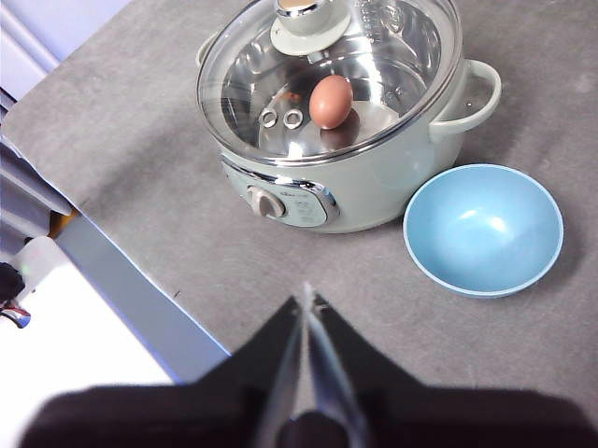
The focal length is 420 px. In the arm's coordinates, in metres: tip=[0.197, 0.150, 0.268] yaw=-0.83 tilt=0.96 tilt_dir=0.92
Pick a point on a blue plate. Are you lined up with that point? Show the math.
Blue plate: pixel (484, 230)
Where the gripper would land if lowered vertically: (378, 421)
Gap right in the image ≈ 0.111 m
Gap up in the image ≈ 0.154 m
Image right, in the arm's axes = (cos(yaw), sin(yaw)) = (cos(-0.83), sin(-0.83)) = (0.675, -0.738)
Image up, in the arm's axes = (-sin(yaw), cos(yaw)) = (0.738, 0.675)
Move = gap right × image right + gap up × image up = 0.111 × (0.675, -0.738) + 0.154 × (0.738, 0.675) = (0.189, 0.022) m
Goal = tip + move = (0.197, 0.150) + (0.189, 0.022) = (0.386, 0.172) m
Distance to move = √(0.189² + 0.022²) = 0.190 m
Lined up (within 0.02 m)? 0.190 ≥ 0.02, so no
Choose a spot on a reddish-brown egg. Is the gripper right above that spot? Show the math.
Reddish-brown egg: pixel (331, 102)
Where the gripper would land if lowered vertically: (378, 421)
Gap right in the image ≈ -0.016 m
Gap up in the image ≈ 0.273 m
Image right, in the arm's axes = (cos(yaw), sin(yaw)) = (cos(-0.83), sin(-0.83)) = (0.675, -0.738)
Image up, in the arm's axes = (-sin(yaw), cos(yaw)) = (0.738, 0.675)
Move = gap right × image right + gap up × image up = -0.016 × (0.675, -0.738) + 0.273 × (0.738, 0.675) = (0.191, 0.196) m
Goal = tip + move = (0.197, 0.150) + (0.191, 0.196) = (0.388, 0.346) m
Distance to move = √(0.191² + 0.196²) = 0.274 m
Lined up (within 0.02 m)? 0.274 ≥ 0.02, so no
